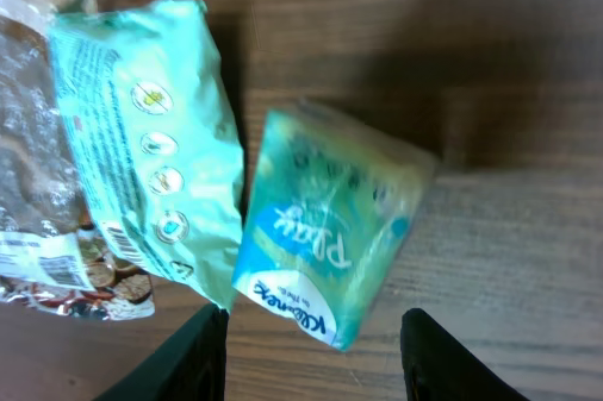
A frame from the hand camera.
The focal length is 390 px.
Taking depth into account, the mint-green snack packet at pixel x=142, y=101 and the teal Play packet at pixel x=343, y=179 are 6.7cm apart.
